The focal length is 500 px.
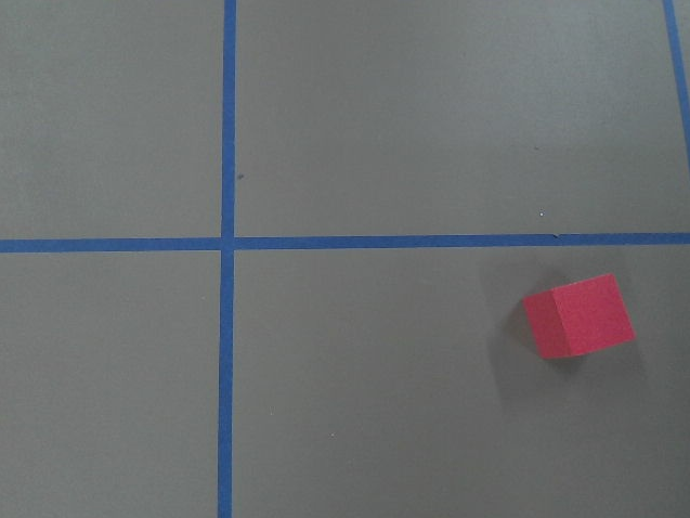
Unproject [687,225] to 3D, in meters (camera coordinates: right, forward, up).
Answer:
(0.293, 0.428, 0.028)

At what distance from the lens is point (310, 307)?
1.286 feet

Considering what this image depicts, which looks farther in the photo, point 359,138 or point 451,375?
point 359,138

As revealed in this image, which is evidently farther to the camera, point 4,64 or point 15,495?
point 4,64

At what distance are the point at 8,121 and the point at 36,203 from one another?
73 millimetres

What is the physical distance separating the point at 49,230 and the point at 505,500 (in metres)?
0.404

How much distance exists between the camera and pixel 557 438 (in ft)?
1.274

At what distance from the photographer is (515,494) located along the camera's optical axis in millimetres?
378

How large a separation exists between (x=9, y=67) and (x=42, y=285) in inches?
7.24

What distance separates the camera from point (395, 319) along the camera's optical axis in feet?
1.298

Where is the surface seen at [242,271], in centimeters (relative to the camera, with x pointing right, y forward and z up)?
(-8.0, 39.3, -1.0)

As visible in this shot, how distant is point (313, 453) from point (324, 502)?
0.035 meters

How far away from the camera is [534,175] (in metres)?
0.426

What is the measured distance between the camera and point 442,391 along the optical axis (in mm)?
388

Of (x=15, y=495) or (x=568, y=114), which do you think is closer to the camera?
(x=15, y=495)

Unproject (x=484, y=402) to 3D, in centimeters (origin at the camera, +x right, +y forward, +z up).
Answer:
(10.8, 38.9, -11.1)

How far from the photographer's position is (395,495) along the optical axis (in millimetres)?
372

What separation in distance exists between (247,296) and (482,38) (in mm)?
304

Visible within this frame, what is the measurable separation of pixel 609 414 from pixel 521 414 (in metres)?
0.071

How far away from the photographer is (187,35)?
42.5 centimetres

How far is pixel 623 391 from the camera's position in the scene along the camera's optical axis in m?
0.399
